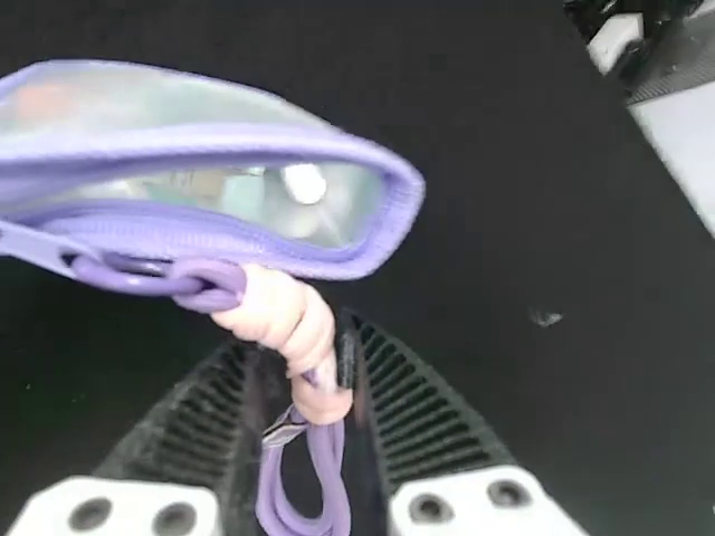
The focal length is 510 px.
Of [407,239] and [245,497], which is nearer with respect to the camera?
[245,497]

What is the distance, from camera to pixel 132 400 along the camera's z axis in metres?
0.277

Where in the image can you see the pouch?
[212, 179]

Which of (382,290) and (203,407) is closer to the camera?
(203,407)

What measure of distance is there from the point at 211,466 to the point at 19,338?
22.7cm

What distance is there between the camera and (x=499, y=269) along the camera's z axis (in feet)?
1.169

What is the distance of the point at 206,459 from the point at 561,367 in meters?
0.336

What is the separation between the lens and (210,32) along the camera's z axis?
29.6 cm

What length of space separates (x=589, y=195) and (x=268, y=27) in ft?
0.846

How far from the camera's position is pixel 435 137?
0.343 metres

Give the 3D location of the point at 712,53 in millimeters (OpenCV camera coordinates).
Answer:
(729, -426, 1021)

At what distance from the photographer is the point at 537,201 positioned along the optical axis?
36.8cm

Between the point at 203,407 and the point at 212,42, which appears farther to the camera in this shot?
the point at 212,42

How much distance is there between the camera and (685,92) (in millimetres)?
1020

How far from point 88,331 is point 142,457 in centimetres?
21.3

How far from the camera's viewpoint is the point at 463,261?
347 millimetres

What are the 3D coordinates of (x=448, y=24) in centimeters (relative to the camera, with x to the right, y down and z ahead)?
(6.6, -16.4, 34.9)

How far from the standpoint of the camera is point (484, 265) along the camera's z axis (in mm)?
352
